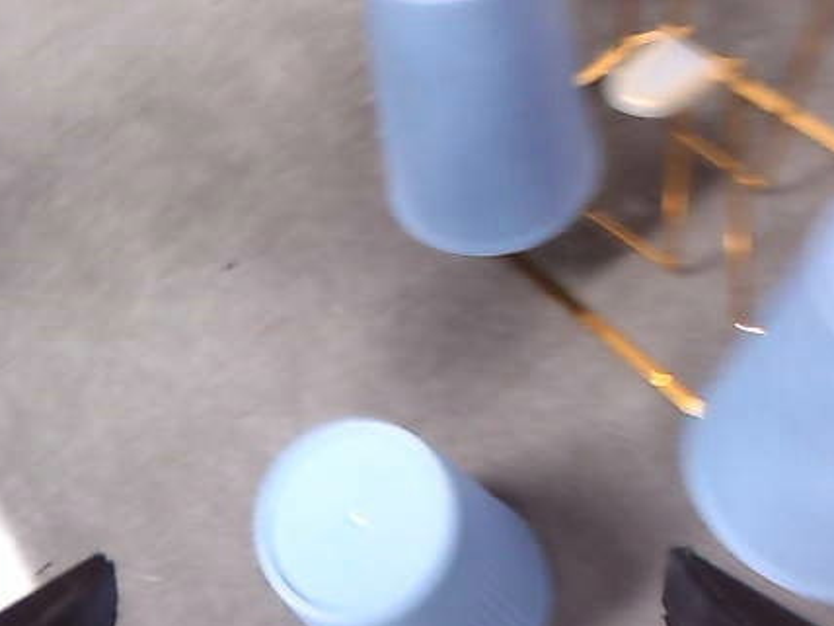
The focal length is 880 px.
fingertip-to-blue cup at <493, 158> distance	20.3 cm
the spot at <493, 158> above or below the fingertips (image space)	above
